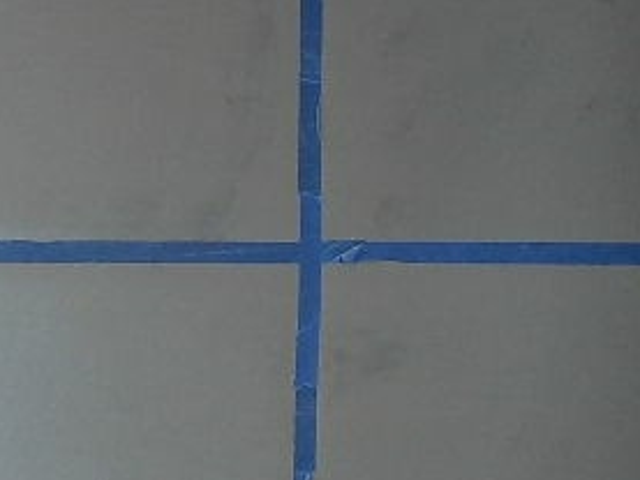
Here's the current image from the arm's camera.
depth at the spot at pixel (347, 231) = 0.489 meters.
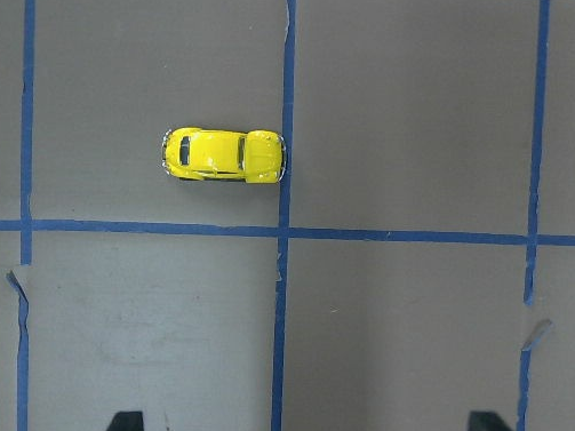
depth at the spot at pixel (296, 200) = 0.508 meters.
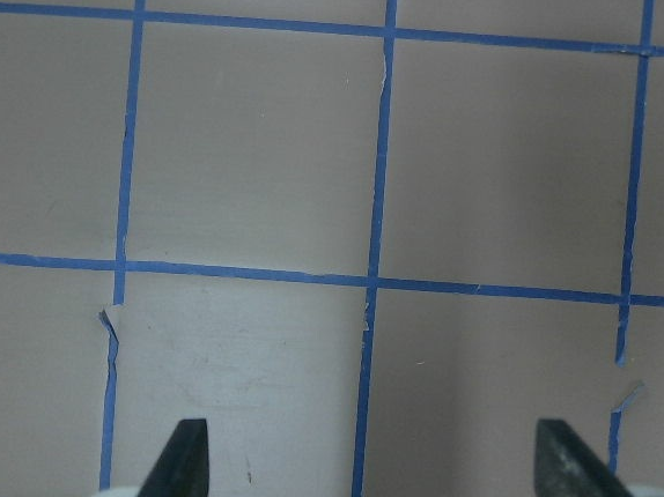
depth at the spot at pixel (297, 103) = 0.511 meters.
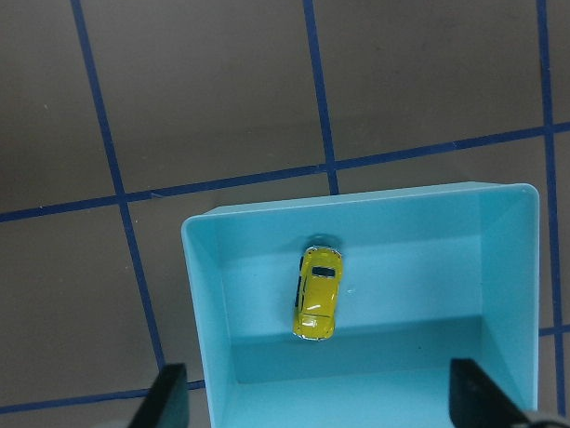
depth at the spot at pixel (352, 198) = 0.445 meters.
